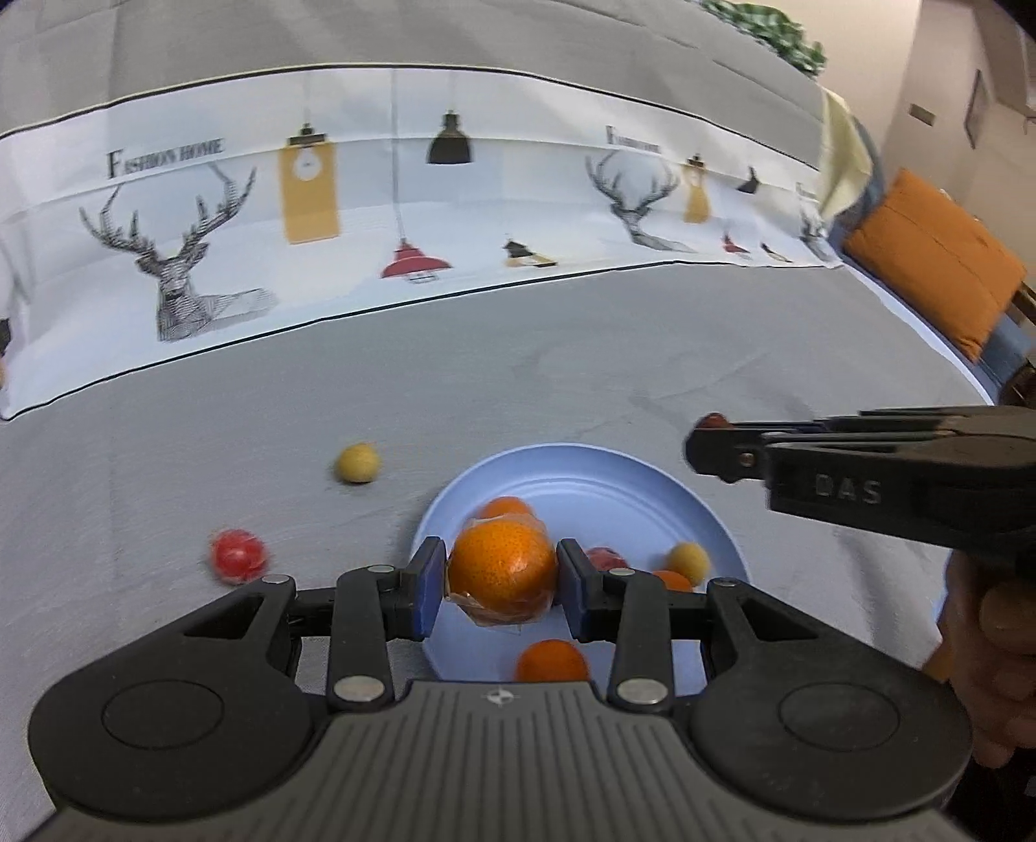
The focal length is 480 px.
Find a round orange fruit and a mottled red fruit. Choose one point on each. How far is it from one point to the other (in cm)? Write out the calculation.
Round orange fruit: pixel (502, 568), depth: about 13.7 cm
Mottled red fruit: pixel (239, 554), depth: about 22.3 cm
Offset across the image: about 14.2 cm
Depth offset = 22.3 - 13.7 = 8.6 cm
Straight-line distance = sqrt(offset across the image^2 + depth offset^2) = sqrt(14.2^2 + 8.6^2) = 16.6 cm
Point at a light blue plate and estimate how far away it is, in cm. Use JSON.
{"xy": [591, 495], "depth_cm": 31.5}
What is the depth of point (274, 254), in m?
0.439
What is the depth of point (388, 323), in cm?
42.6
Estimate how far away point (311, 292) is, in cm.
44.0
